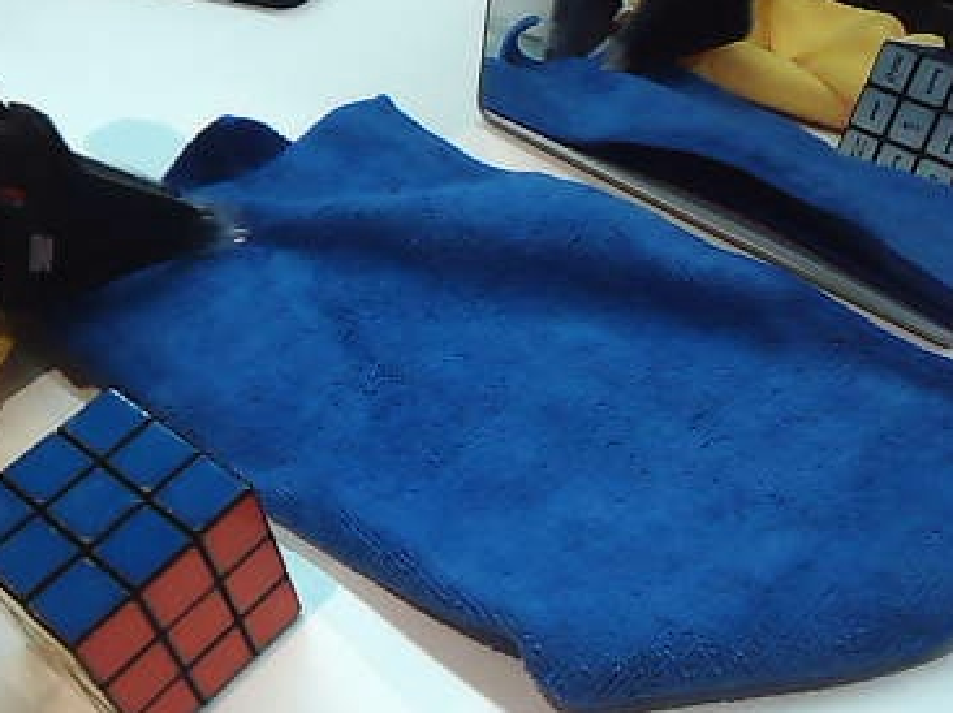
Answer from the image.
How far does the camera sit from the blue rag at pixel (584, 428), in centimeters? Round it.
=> 35 cm.
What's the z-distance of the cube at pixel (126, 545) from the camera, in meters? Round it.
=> 0.28 m.
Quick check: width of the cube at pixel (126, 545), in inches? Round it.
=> 3 in.
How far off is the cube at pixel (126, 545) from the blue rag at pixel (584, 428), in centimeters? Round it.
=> 14 cm.
